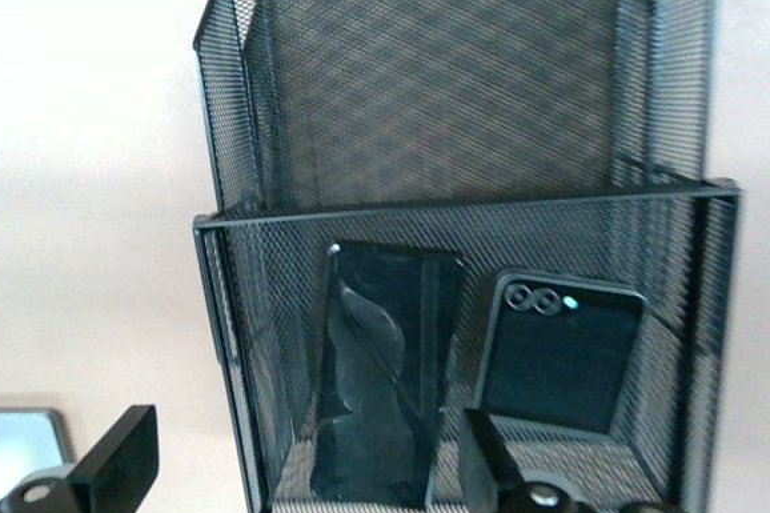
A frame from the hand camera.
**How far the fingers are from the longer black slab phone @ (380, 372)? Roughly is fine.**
121 millimeters.

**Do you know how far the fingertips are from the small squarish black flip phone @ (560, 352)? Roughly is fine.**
149 millimeters.

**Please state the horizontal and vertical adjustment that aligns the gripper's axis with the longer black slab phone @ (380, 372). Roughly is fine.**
30 millimeters right, 29 millimeters down.

